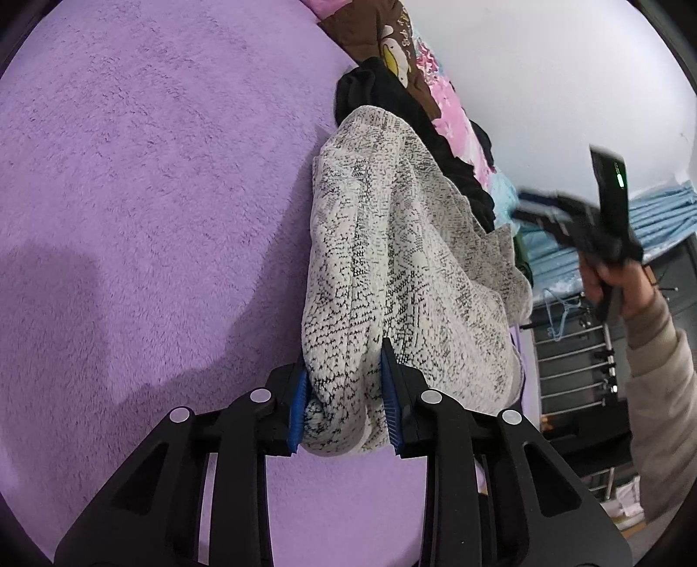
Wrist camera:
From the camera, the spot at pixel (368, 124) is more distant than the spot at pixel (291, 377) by 12.4 centimetres.
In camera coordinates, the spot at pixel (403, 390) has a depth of 8.4 centimetres.
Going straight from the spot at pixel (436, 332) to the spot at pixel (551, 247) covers 184.8 centimetres.
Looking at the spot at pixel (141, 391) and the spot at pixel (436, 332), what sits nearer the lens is the spot at pixel (141, 391).
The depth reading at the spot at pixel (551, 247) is 140.7 centimetres.
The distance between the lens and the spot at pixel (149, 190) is 9.8 centimetres.
